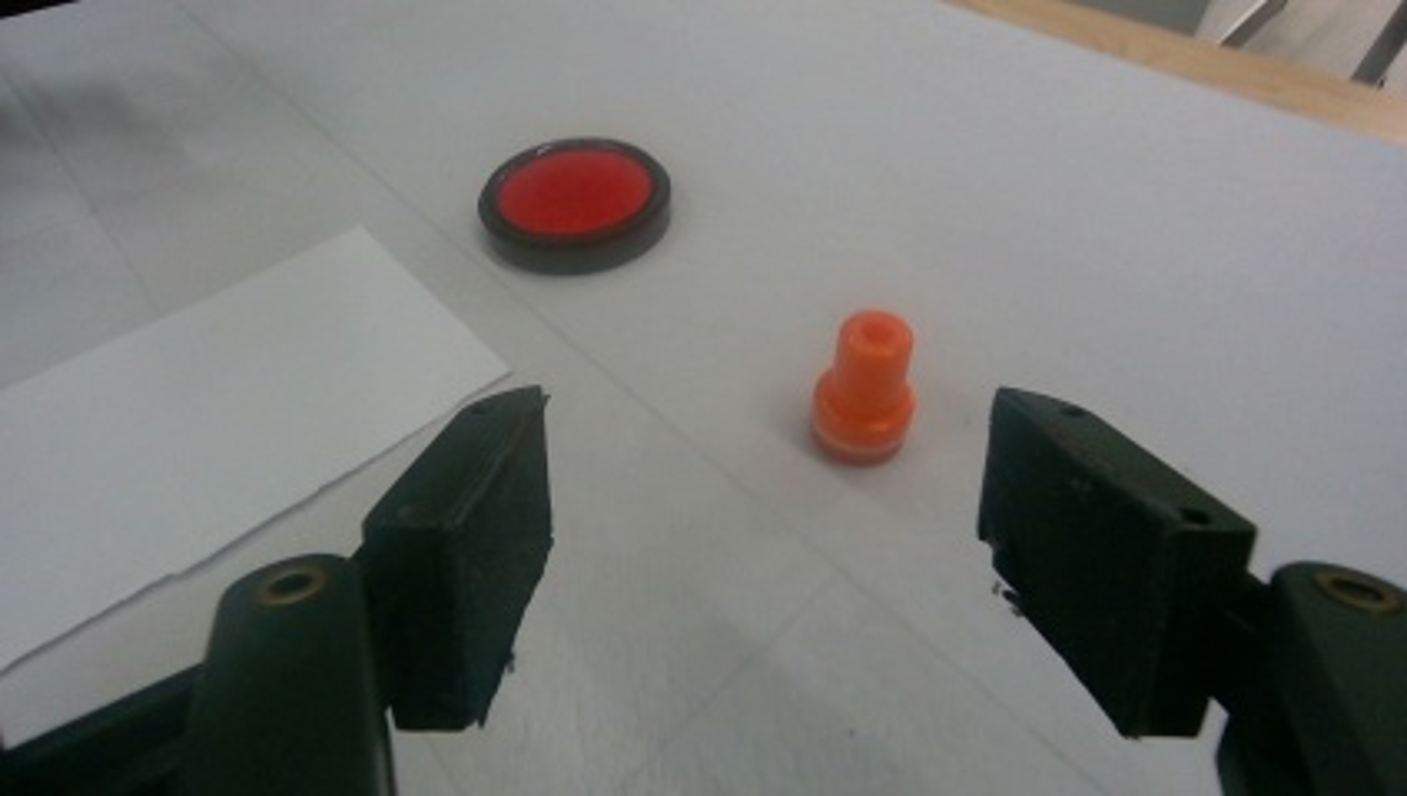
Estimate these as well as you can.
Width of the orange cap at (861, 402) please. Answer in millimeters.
23 mm
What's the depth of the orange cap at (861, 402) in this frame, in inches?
7.1 in
